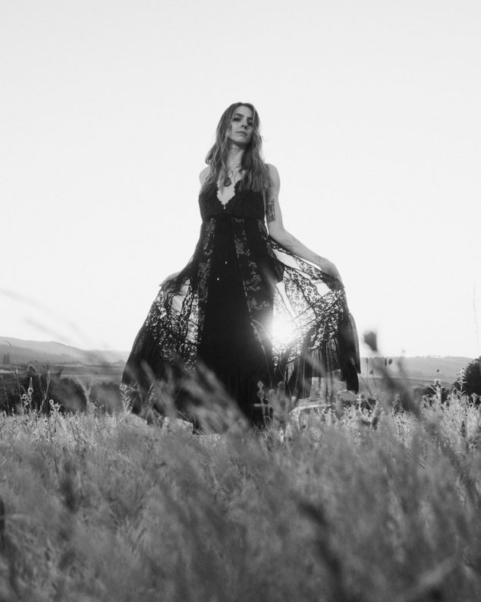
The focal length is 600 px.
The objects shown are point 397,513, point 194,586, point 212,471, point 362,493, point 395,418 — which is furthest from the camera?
point 395,418

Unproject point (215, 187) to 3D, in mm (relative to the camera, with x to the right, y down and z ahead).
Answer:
(-213, -952, 4984)

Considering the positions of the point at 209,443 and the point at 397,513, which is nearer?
the point at 397,513

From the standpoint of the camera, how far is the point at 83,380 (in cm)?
186

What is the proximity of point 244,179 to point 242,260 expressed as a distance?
28.6 inches

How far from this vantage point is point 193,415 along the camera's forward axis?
421cm

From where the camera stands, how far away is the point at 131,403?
4410mm

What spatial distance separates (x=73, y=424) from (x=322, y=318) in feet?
6.22

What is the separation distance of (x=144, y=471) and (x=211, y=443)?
990 millimetres

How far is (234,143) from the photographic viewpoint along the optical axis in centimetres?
513

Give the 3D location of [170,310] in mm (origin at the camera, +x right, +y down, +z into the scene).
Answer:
(-556, 78, 4727)

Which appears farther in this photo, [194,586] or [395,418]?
[395,418]

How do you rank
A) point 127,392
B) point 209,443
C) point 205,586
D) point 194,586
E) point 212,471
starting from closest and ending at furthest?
point 205,586
point 194,586
point 212,471
point 209,443
point 127,392

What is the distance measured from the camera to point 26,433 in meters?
3.49

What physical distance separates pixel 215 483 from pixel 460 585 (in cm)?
137

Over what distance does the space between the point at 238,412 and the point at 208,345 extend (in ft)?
8.02

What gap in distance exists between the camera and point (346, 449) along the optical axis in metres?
1.56

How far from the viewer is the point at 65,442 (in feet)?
10.7

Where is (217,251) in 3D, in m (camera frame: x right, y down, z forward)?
(-0.18, -0.39, 4.73)

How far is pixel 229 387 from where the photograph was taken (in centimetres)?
436

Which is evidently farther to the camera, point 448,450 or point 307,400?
point 307,400

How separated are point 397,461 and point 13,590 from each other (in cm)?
145

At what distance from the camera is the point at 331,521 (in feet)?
4.54
